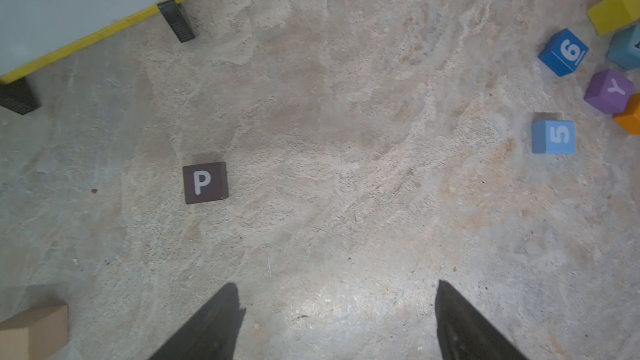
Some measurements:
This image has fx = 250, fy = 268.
Does the end effector have to travel left to line up with the dark block at x=205, y=176? (Y/N) -> Y
If I'm the end effector, what's the offset to the cube at x=564, y=53 from my fingertips? No need to be exact. -> right by 21 cm, up by 5 cm, forward by 19 cm
How far forward, along the gripper's axis, is the dark block at x=205, y=176 from the tips of the jaws? No need to be exact. -> 11 cm
